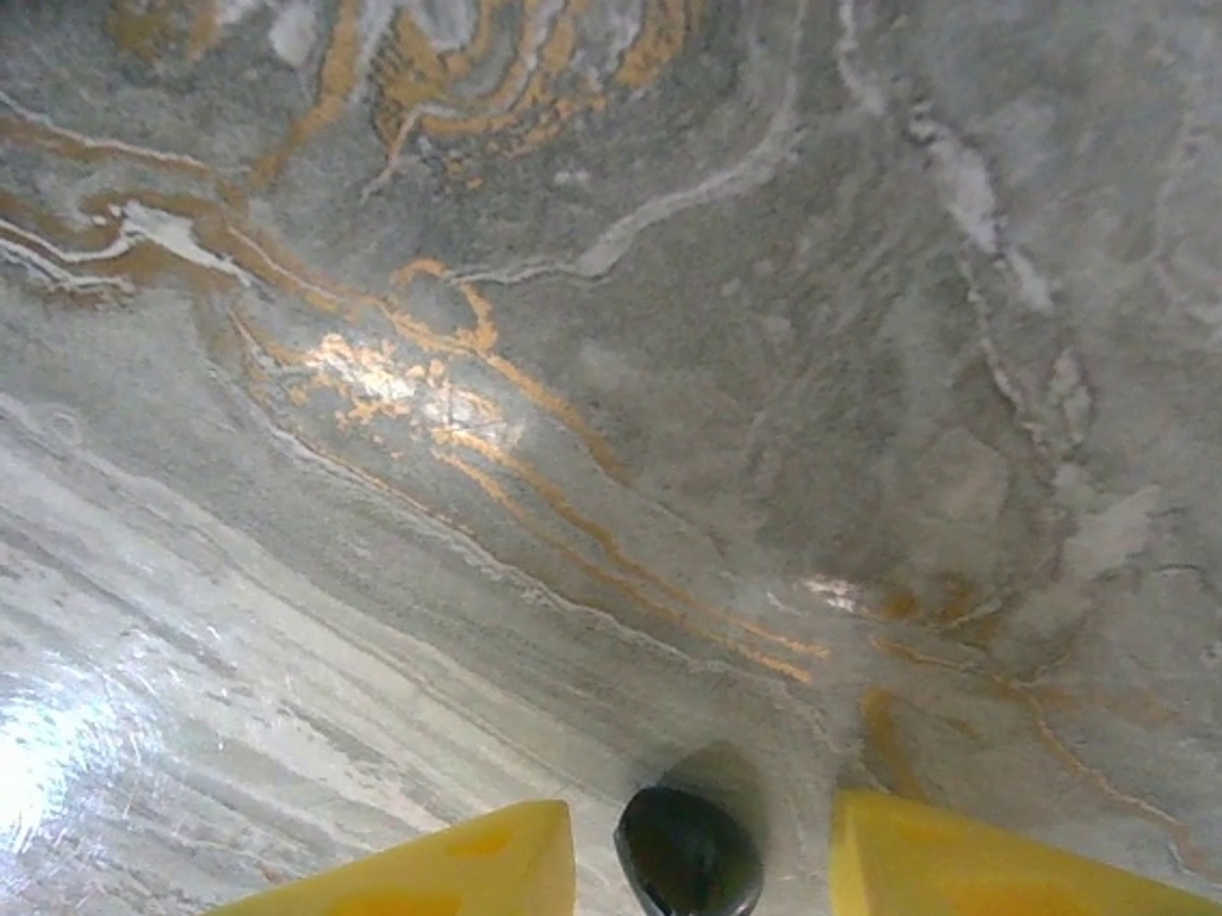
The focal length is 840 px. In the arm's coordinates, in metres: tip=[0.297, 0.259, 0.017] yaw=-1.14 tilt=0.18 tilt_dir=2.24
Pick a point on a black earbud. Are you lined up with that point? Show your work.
Black earbud: at (686, 858)
Spot straight below the gripper: (702, 836)
Offset right in the picture ≈ -0.001 m
Offset up in the picture ≈ -0.002 m
Picture right, in the arm's axes = (cos(yaw), sin(yaw)) = (cos(-1.14), sin(-1.14)) = (0.418, -0.909)
Picture up, in the arm's axes = (-sin(yaw), cos(yaw)) = (0.909, 0.418)
Move = offset right × picture right + offset up × picture up = -0.001 × (0.418, -0.909) + (-0.002) × (0.909, 0.418) = (-0.002, 0.000) m
Target = tip + move = (0.297, 0.259) + (-0.002, 0.000) = (0.295, 0.259) m
Distance to move = √((-0.002)² + 0.000²) = 0.002 m
Lined up (within 0.02 m)? 0.002 < 0.02, so yes
